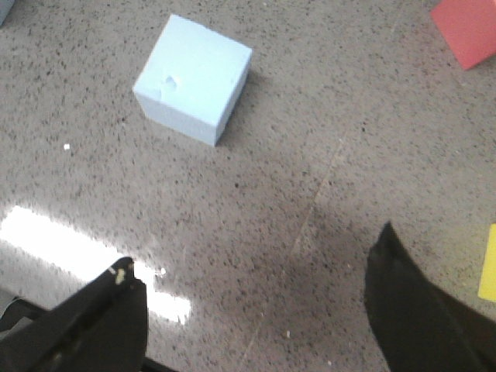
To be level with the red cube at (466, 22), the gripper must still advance 24.3 centimeters.
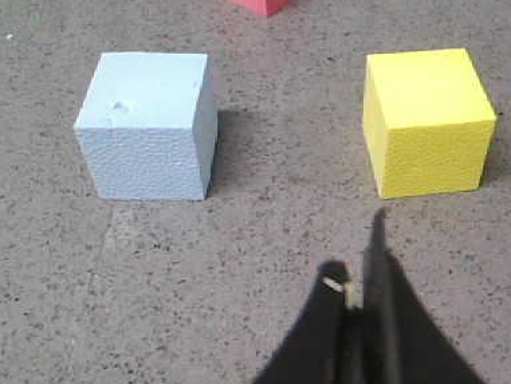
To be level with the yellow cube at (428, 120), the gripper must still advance 22.9 centimeters.
